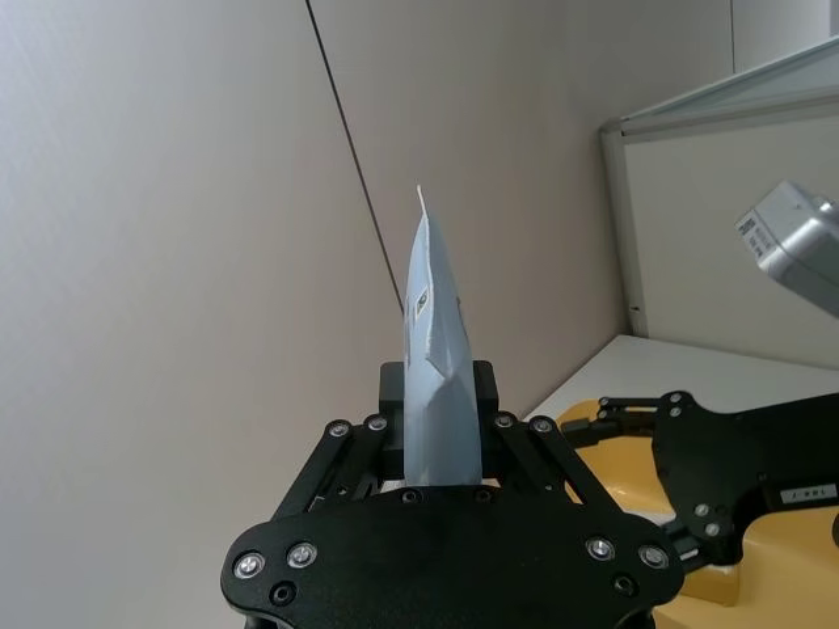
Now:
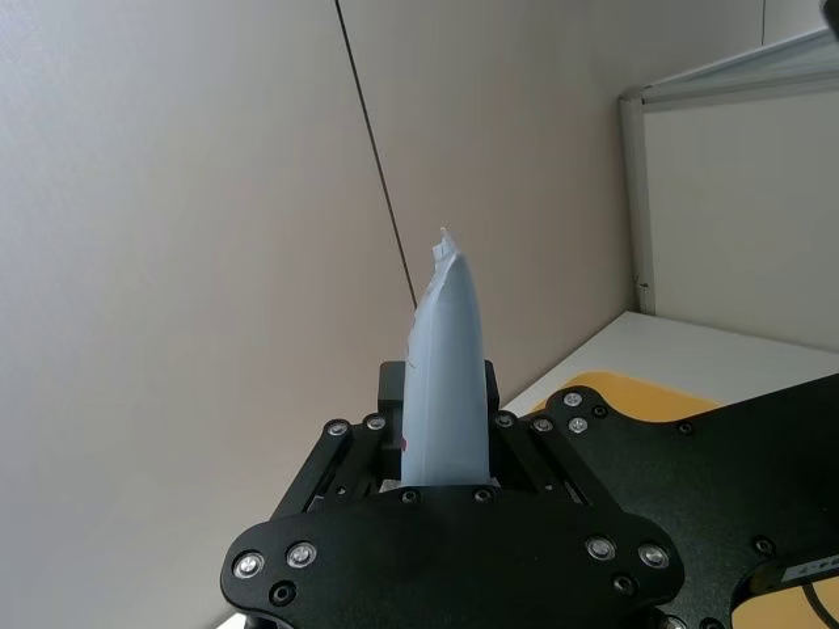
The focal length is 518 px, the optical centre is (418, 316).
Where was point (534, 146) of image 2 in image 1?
[520, 181]
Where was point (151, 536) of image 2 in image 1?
[163, 589]
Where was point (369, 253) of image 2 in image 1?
[367, 295]
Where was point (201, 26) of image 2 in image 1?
[200, 92]
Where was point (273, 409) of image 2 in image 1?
[280, 453]
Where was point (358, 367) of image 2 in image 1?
[361, 407]
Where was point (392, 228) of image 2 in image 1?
[388, 269]
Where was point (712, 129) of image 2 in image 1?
[690, 157]
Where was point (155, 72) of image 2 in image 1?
[158, 137]
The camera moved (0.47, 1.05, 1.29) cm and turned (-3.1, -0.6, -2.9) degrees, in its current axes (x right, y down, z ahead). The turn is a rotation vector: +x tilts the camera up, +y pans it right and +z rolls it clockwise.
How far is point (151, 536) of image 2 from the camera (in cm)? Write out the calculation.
Same point in image 1: (163, 589)
Lens distortion: small
Corrected for the turn = (163, 589) rotated by (3.1, 0.6, 2.9) degrees = (164, 540)
Parallax in x = 164 − 151 = 13 px
Pixels from centre = 164 − 418 = -254 px
Depth = (focal length × move right − pixels from centre × move ahead) ÷ parallax = (518 × 0.47 − (-254) × 1.29) ÷ 13 = (243.46 − (-327.66)) ÷ 13 = 571.12 ÷ 13 = 43.9 cm
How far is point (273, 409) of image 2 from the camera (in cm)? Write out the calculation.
Same point in image 1: (280, 453)
Lens distortion: small
Corrected for the turn = (280, 453) rotated by (3.1, 0.6, 2.9) degrees = (282, 416)
Parallax in x = 282 − 273 = 9 px, too small to triangulate
Estimated depth ≈ 48.9 cm
